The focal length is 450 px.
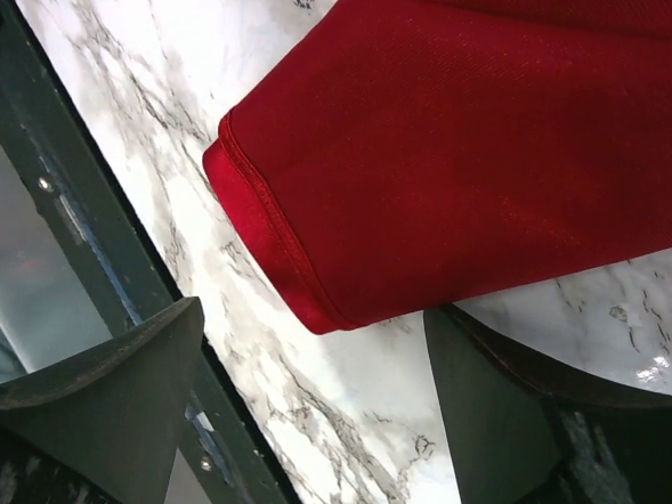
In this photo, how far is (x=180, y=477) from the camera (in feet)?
1.361

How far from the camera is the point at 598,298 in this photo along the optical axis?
11.8 centimetres

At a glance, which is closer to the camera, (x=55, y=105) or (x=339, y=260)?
(x=339, y=260)

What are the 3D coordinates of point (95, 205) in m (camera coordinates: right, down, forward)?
(-0.158, -0.030, 0.290)

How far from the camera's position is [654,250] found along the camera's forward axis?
96 millimetres

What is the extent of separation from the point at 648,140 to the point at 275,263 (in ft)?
0.360

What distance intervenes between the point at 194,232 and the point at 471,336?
6.41 inches

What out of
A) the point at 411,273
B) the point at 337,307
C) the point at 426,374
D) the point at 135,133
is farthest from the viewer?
the point at 135,133

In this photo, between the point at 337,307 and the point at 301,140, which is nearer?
the point at 301,140

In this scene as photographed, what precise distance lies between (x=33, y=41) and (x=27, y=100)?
45 mm

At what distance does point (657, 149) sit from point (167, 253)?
23.3cm

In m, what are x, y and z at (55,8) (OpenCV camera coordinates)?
(-0.142, -0.123, 0.222)

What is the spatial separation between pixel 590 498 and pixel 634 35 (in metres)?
0.076

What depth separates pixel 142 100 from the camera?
0.208 m

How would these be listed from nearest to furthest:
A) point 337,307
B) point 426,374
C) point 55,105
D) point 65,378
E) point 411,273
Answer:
point 65,378
point 411,273
point 337,307
point 426,374
point 55,105

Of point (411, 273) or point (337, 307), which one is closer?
point (411, 273)

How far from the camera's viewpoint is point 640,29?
0.077 m

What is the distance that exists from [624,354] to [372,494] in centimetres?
15.5

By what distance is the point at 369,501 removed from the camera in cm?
23.0

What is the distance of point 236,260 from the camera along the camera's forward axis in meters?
0.214

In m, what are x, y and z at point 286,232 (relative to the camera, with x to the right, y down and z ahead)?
(-0.016, -0.007, 0.146)

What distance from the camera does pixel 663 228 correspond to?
0.295ft

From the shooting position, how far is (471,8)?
0.091 m
